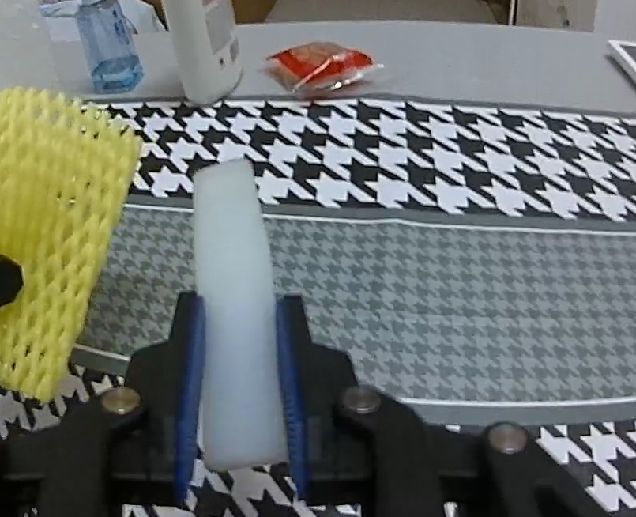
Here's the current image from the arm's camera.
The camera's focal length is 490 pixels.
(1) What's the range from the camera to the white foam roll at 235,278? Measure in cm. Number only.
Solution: 13.1
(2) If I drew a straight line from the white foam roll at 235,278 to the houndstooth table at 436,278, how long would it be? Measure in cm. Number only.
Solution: 13.7
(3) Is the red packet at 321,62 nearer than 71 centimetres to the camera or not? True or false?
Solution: true
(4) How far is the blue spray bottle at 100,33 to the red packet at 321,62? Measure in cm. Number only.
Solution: 19.7
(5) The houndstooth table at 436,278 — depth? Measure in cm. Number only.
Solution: 24.1
